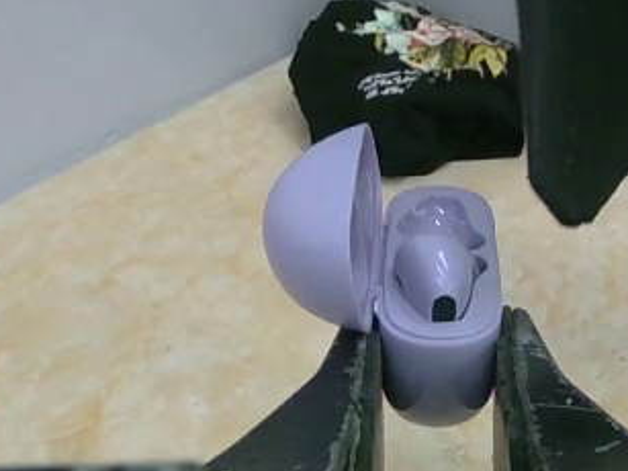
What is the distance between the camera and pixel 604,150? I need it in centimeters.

About 13.7 centimetres

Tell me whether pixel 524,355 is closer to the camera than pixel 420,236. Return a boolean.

True

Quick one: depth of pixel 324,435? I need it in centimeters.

About 9.0 centimetres

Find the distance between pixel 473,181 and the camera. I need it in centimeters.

About 63.9 centimetres

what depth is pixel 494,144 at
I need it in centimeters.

About 66.6 centimetres

